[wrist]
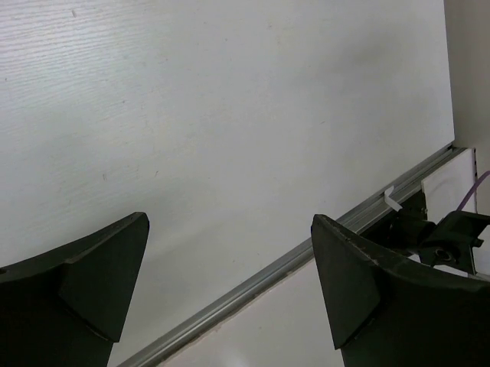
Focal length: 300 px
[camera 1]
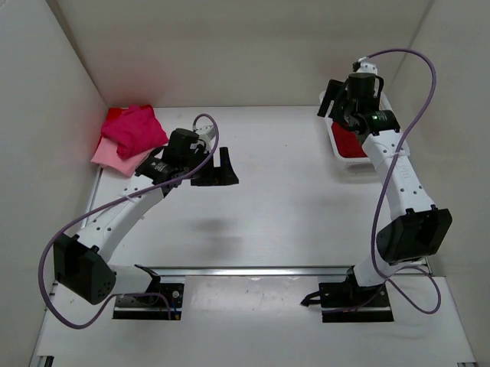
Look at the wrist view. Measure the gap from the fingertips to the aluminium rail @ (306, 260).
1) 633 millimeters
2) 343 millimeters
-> 2)
